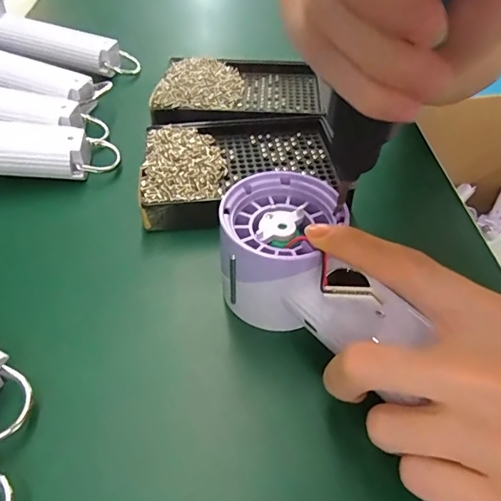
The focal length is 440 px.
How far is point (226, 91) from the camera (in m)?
0.357
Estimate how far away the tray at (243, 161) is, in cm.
30.8
